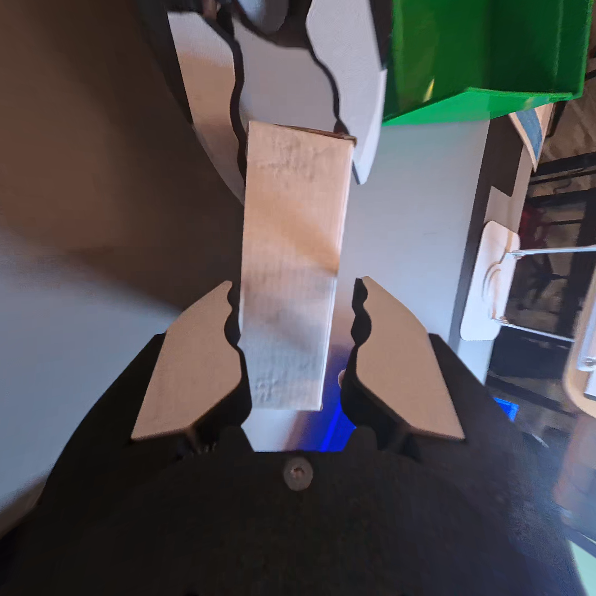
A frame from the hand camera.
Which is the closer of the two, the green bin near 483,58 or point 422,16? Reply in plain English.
Going with point 422,16.
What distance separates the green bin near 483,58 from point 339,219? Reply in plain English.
Just about 46.3 centimeters.
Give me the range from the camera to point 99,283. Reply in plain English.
Close to 18.0 centimeters.
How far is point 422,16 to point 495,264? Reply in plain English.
40.7 centimeters
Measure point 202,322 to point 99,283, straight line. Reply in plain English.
It comes to 13.7 centimeters.
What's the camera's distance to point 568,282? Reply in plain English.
Somewhere near 127.0 centimeters.
